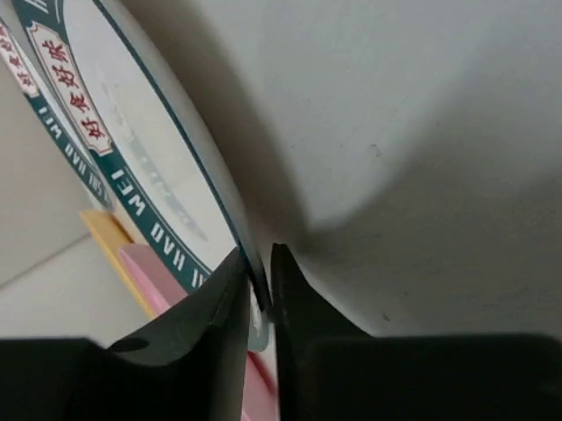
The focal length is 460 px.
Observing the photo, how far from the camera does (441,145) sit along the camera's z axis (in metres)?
0.07

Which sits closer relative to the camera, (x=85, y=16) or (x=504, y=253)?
(x=504, y=253)

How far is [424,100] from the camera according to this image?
6.8cm

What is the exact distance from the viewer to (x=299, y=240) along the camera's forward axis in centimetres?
13.8

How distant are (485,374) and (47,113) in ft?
1.33

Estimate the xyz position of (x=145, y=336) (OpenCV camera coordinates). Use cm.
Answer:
(-2.3, 2.1, 7.8)

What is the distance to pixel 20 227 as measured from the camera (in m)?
0.71

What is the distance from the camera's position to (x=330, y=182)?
4.09 inches

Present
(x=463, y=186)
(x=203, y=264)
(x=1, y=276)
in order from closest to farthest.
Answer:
(x=463, y=186)
(x=203, y=264)
(x=1, y=276)

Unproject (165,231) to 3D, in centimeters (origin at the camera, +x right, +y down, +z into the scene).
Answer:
(-6.4, 1.1, 25.4)

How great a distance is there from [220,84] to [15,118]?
47.4 centimetres

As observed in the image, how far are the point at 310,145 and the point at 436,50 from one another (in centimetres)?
4.3

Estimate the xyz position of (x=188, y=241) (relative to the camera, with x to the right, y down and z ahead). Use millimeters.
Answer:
(-48, 16, 239)

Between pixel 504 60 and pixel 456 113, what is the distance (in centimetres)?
1.1

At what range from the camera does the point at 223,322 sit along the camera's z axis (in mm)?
84

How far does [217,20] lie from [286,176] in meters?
0.04

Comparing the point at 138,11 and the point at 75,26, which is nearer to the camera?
the point at 138,11

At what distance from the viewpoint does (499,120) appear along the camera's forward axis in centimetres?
6.0

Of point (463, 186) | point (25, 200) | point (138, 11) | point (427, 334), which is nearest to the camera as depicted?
point (463, 186)

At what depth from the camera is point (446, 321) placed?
0.325 feet

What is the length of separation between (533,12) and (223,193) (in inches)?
3.38

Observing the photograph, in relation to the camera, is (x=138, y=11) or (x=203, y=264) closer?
(x=138, y=11)

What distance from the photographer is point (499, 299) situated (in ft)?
0.26
